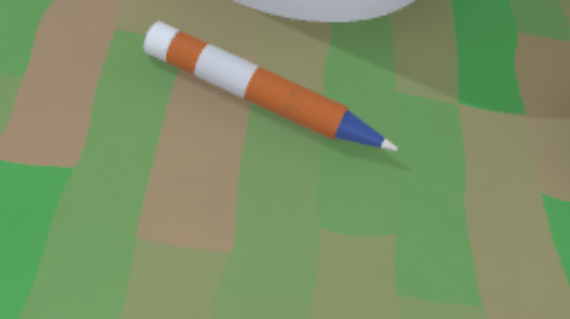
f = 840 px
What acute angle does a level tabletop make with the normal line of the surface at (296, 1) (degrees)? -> 3
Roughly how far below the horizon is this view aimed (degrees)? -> 48
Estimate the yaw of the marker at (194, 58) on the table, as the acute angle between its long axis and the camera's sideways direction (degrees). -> 24
